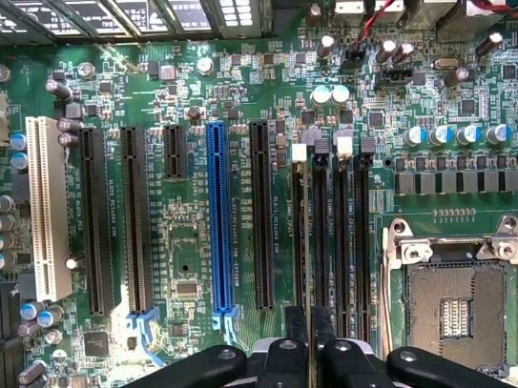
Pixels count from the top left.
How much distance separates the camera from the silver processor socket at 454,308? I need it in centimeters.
About 18.7 cm.
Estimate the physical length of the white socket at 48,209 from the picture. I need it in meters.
About 0.084 m.
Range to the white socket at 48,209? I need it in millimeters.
The white socket at 48,209 sits about 170 mm away.
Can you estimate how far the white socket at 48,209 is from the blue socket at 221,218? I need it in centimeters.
Somewhere around 7.9 cm.
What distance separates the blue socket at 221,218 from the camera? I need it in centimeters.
I'd estimate 18.0 cm.
